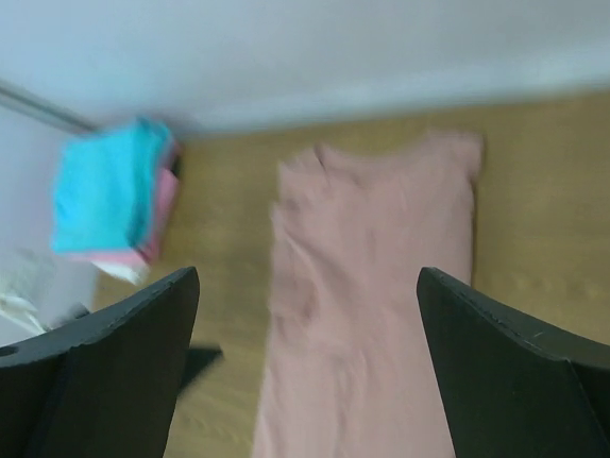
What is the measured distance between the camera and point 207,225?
0.640 meters

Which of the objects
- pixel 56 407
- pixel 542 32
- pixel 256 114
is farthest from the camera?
pixel 256 114

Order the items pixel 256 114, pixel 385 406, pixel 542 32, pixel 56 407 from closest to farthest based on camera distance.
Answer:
pixel 56 407
pixel 542 32
pixel 385 406
pixel 256 114

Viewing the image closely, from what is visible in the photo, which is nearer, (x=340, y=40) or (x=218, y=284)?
(x=340, y=40)

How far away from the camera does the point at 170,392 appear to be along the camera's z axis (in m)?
0.106

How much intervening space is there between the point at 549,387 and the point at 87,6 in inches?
19.55

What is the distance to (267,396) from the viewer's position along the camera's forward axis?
0.508 m

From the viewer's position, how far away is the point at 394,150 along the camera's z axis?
1.612 ft

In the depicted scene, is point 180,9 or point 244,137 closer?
point 180,9

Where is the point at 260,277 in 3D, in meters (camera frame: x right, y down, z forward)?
(-0.061, 0.060, 0.558)

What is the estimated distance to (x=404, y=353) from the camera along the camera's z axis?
1.398 feet

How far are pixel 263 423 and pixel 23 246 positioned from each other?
0.508 m

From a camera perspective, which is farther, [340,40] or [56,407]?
[340,40]

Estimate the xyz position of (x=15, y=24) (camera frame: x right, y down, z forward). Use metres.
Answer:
(-0.331, -0.231, 0.457)

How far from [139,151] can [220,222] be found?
168mm

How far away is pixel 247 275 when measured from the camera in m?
0.572

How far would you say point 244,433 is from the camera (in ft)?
1.690

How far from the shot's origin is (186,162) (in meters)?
0.704

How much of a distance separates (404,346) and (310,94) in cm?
31.9

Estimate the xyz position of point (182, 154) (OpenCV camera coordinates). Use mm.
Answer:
(-216, -136, 716)

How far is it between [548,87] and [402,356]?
31.0cm

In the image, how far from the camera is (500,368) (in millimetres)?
80

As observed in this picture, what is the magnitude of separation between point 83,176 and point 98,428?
70.6 cm
